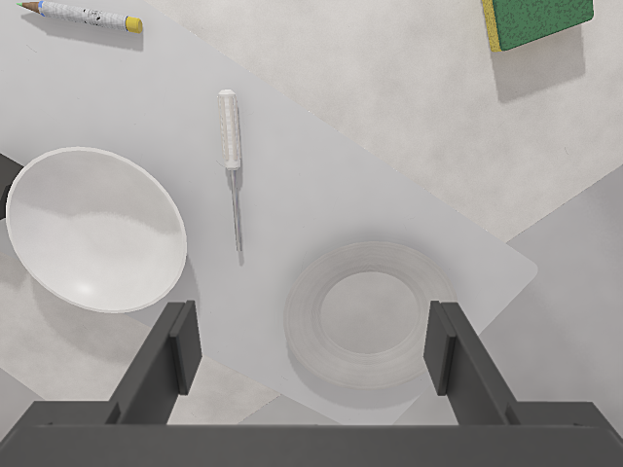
> How far laterally do the gripper fingers have to travel to be aligned with the screwdriver (centimeters)? Just the number. Positive means right.
-6.9
> Relative to the hand, does the pen fall on the left or right?
left
> What is the up/down distance the TCP must travel in the tool frame to align with the screwdriver (centimeters)? Just the number. Count up as positive.
+0.1
> I need to center on the surface at <34, 188>. Shift left or right?
left
> From the wrist cam's point of view, where is the surface at <446, 112> relative to the gripper's aim, horizontally and vertically (centimeters)? Just the number. Positive means right and up.
(+11.2, +3.0)
> From the fingertips, how far forward (along the gripper axis) is the screwdriver (centimeters)? Just the number.
24.5
